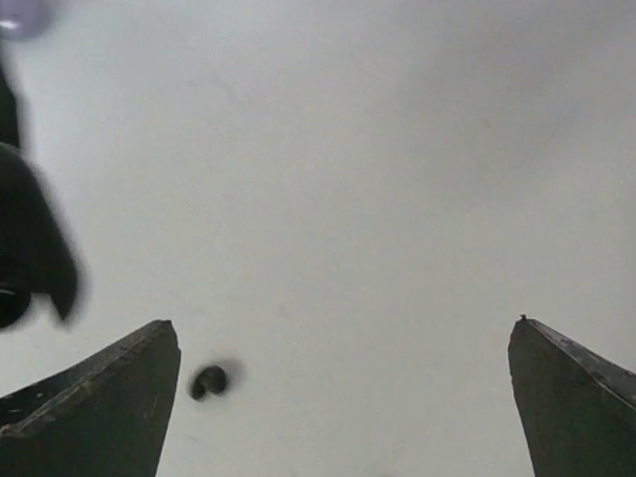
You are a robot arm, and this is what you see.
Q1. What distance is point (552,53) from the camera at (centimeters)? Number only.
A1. 49.1

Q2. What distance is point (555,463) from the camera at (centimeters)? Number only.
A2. 11.4

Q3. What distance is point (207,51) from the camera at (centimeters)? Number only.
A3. 50.4

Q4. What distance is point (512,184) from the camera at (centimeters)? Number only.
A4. 45.3

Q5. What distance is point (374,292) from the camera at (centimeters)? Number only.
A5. 43.0

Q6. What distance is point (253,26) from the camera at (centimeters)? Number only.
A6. 51.1

